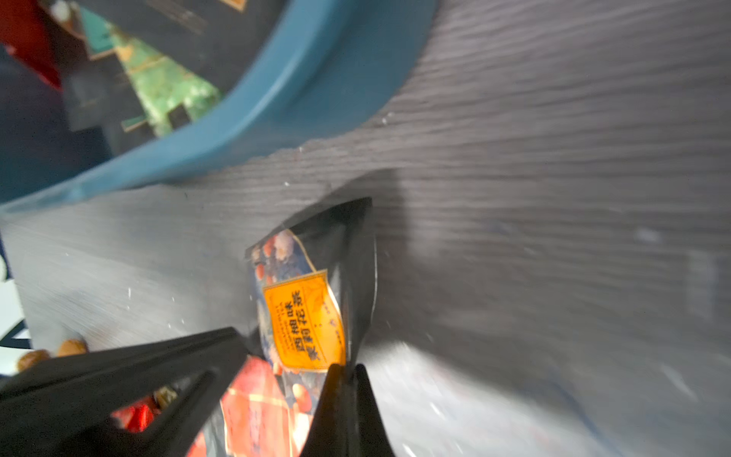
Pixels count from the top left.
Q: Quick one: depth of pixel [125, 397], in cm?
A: It's about 9.2cm away.
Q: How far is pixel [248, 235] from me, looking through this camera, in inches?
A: 5.6in.
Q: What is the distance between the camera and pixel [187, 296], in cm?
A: Roughly 18.3cm.
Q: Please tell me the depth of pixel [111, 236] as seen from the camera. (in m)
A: Looks like 0.225m.
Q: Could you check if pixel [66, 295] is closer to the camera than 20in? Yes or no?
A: Yes
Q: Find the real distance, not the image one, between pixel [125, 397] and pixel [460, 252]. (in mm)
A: Somewhere around 130mm.
